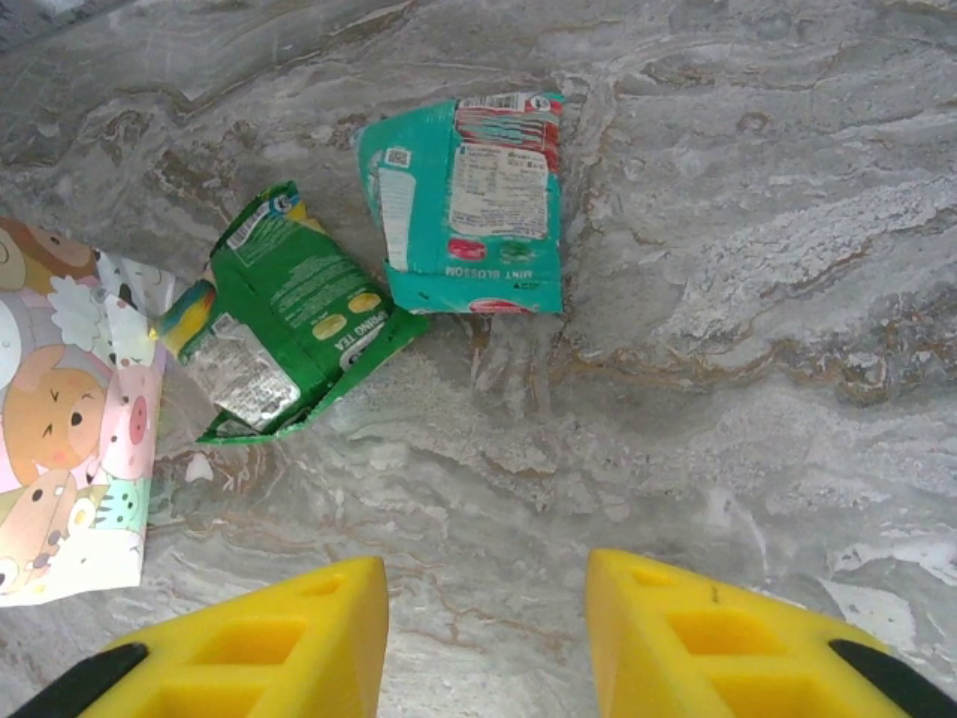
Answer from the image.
To grab the green packet near column 284, row 325, should the gripper move toward the right or left side of the image?
Left
Placing cropped thumbnails of the green packet near column 284, row 325 and the teal packet near column 459, row 172 side by side in their original left-to-right order, which would be at the right end, the teal packet near column 459, row 172 or the green packet near column 284, row 325?
The teal packet
